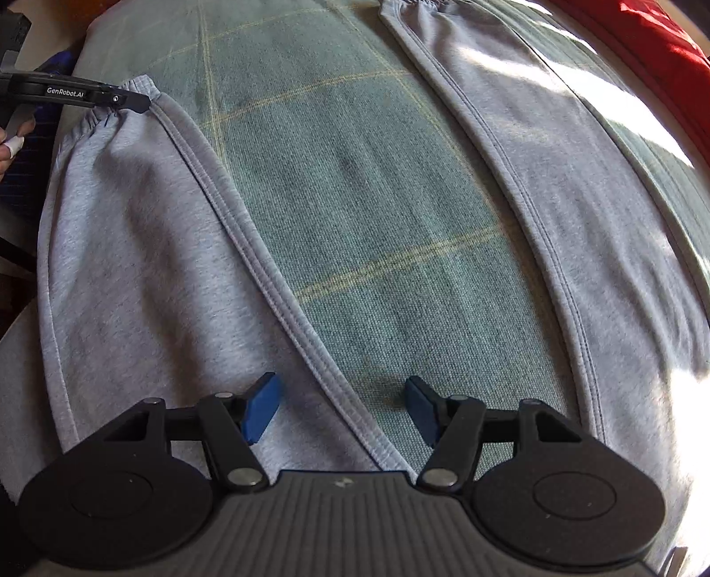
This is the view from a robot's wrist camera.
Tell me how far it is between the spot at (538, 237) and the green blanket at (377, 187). It comes to 10.4 cm.
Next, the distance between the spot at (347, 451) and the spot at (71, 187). Just about 29.1 cm.
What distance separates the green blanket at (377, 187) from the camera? Roughly 19.0 cm.
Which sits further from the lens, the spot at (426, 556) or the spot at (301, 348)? That would be the spot at (301, 348).
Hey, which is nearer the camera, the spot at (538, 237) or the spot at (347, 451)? The spot at (347, 451).
